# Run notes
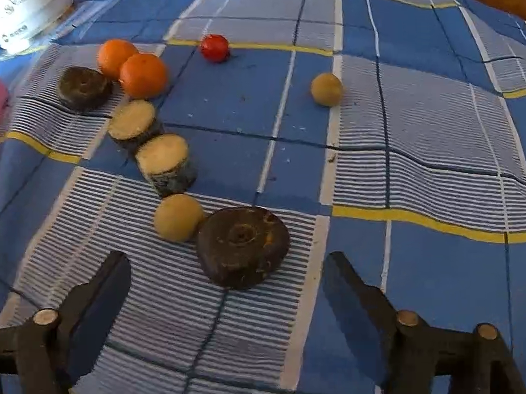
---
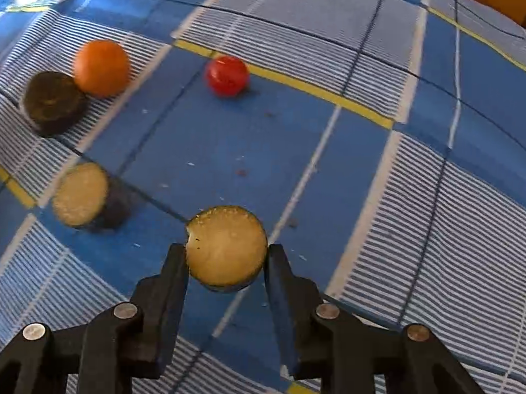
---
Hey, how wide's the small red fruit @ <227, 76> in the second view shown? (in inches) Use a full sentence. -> To fit around the small red fruit @ <227, 76> in the second view shown, the fingers should spread 1.1 inches.
